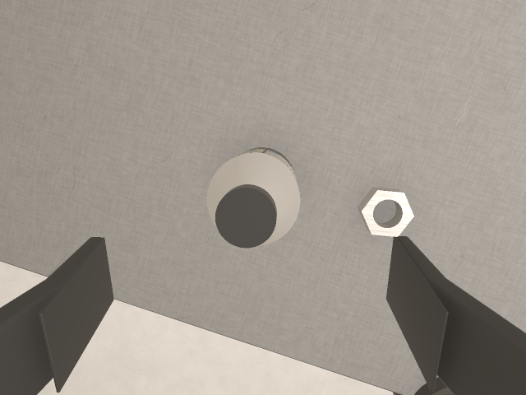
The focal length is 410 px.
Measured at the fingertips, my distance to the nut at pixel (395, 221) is 25.4 centimetres.
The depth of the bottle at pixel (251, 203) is 19.8 centimetres.
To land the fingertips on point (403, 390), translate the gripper 13.8 centimetres right, 24.4 centimetres down and 19.0 centimetres forward.
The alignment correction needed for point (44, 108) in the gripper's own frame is 19.1 centimetres left and 1.3 centimetres up.
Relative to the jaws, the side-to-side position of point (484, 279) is 20.5 centimetres right.
